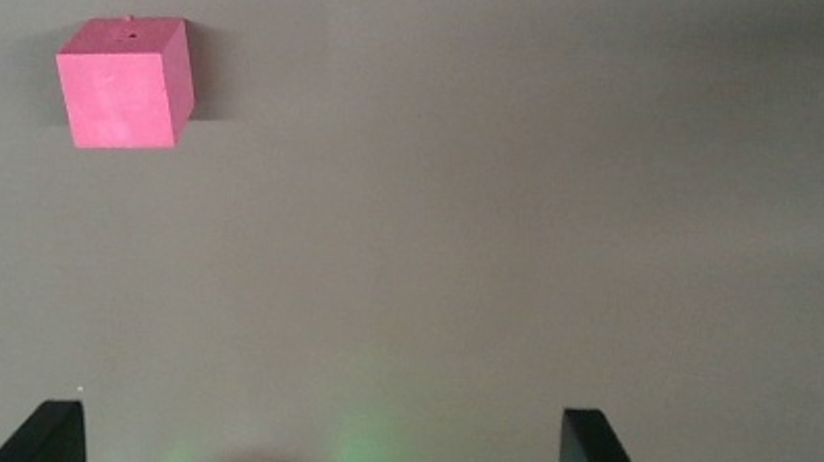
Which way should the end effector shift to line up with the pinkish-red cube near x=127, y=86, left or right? left
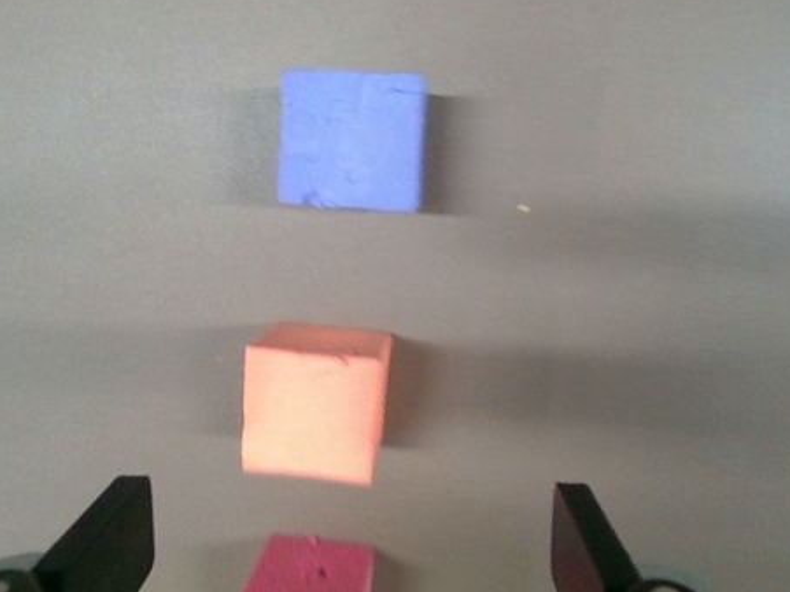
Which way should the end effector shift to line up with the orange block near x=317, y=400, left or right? left
